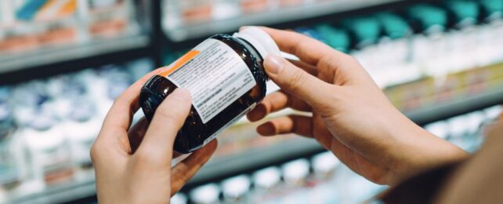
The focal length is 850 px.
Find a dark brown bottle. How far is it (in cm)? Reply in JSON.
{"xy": [213, 85], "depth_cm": 64.8}
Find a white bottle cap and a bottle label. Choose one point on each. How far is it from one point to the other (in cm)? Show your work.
White bottle cap: pixel (258, 41), depth: about 69.4 cm
Bottle label: pixel (211, 77), depth: about 65.0 cm
Difference across the image: about 4.8 cm
Depth difference = 69.4 - 65.0 = 4.4 cm
Straight-line distance = sqrt(difference across the image^2 + depth difference^2) = sqrt(4.8^2 + 4.4^2) = 6.5 cm
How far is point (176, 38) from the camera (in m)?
0.96
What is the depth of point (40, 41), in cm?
91.6
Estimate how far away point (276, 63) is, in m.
0.69
